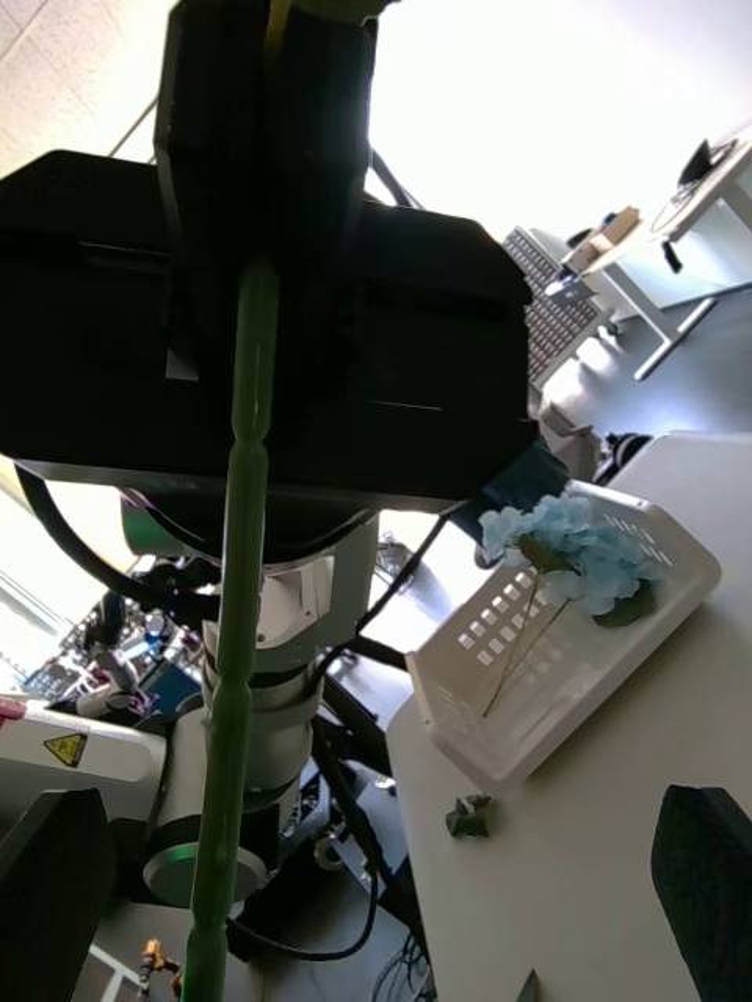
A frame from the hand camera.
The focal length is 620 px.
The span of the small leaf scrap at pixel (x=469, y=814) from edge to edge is 0.044 meters.
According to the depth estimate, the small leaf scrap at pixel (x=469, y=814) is 0.714 meters from the camera.
